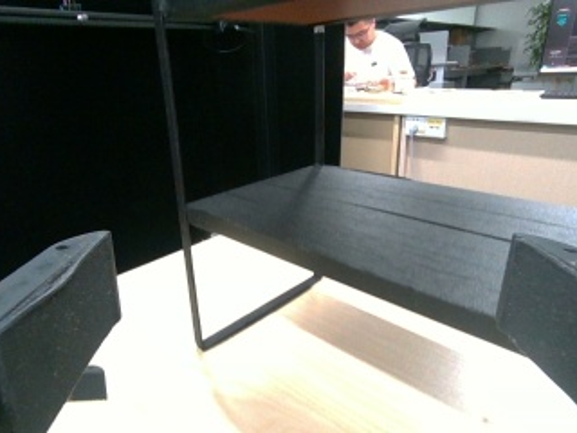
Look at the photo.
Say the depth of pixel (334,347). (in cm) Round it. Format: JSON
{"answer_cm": 39}
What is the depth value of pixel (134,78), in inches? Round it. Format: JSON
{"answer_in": 48}
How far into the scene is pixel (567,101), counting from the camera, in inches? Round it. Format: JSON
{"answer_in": 55}
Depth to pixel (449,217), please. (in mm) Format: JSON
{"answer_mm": 288}
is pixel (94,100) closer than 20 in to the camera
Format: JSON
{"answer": false}
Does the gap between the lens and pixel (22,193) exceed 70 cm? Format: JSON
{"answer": true}
